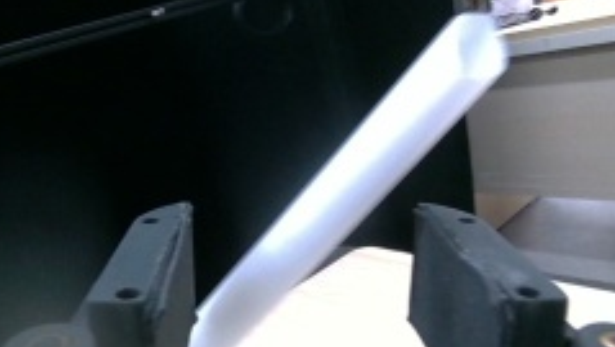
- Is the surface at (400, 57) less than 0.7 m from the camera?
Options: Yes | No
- No
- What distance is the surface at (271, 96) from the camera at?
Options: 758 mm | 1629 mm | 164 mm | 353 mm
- 1629 mm
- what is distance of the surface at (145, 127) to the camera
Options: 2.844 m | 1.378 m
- 1.378 m
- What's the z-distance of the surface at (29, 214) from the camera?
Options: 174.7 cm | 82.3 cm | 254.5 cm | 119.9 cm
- 119.9 cm
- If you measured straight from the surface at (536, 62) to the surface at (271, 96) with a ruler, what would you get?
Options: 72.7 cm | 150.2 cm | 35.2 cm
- 72.7 cm
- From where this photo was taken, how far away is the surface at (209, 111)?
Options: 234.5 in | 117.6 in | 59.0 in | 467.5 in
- 59.0 in
